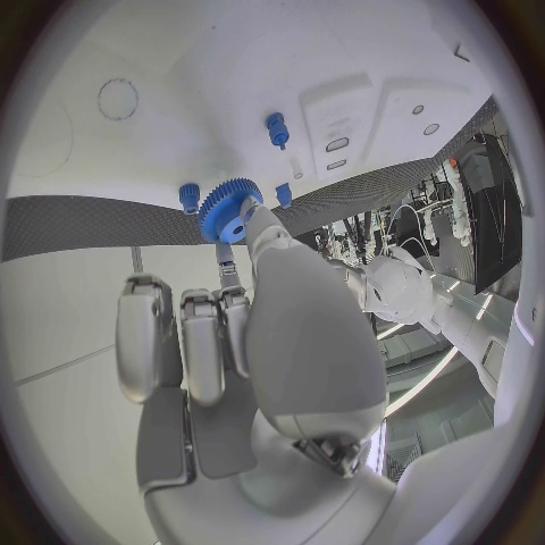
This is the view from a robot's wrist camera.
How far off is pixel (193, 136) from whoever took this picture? 8.5 cm, roughly.
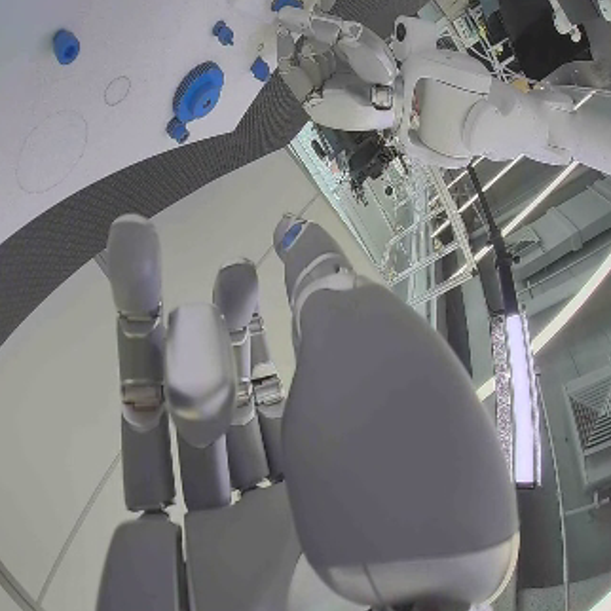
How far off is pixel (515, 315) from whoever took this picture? 56.4 cm, roughly.
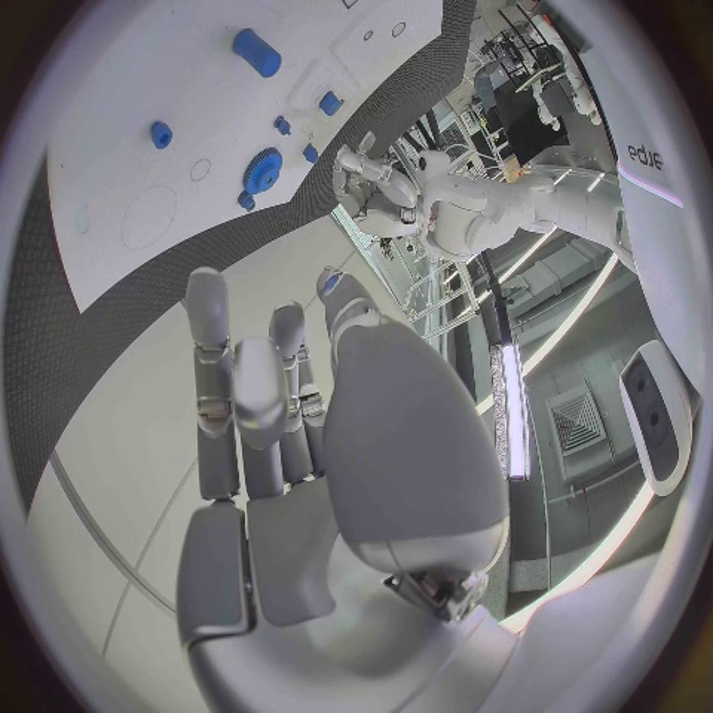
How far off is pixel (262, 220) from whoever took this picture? 35.5 cm, roughly.
